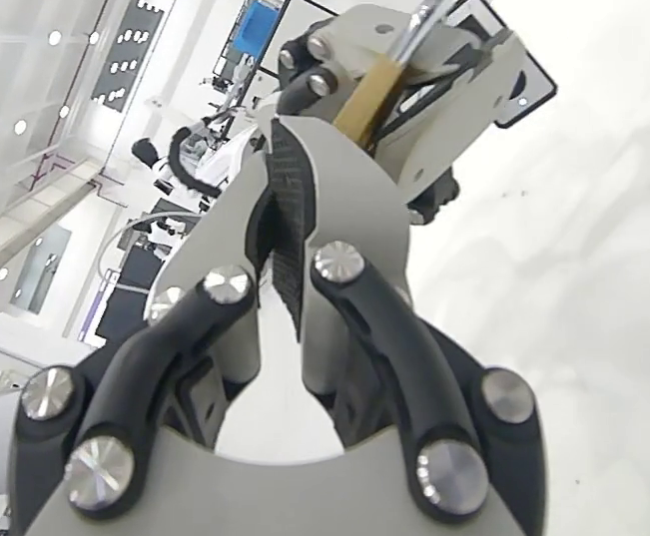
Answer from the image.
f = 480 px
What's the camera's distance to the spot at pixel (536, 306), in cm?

From the viewpoint of this photo, the spot at pixel (536, 306) is 34.1 centimetres away.

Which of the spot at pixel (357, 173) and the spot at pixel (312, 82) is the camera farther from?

When the spot at pixel (357, 173) and the spot at pixel (312, 82) are compared by camera distance, the farther is the spot at pixel (312, 82).

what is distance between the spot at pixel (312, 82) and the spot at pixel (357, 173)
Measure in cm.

The straight-line distance between the spot at pixel (312, 82) and the spot at pixel (357, 173) is 7.2 centimetres.

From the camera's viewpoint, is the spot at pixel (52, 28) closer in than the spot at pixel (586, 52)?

nope

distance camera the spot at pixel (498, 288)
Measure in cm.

The range from the camera to the spot at pixel (498, 288) is 38.1 centimetres.

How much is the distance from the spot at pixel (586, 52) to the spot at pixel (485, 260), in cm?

Measured in 3D, the distance from the spot at pixel (586, 52) to the spot at pixel (485, 260) is 17.7 centimetres.

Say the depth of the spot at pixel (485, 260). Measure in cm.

From the viewpoint of this photo, the spot at pixel (485, 260) is 40.7 centimetres away.

